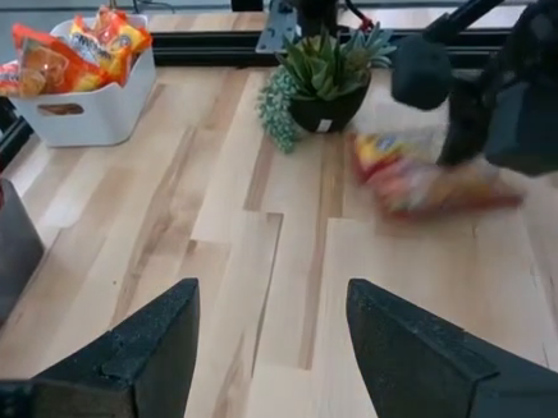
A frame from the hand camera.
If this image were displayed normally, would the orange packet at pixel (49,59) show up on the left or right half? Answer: left
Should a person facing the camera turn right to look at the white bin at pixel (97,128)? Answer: yes
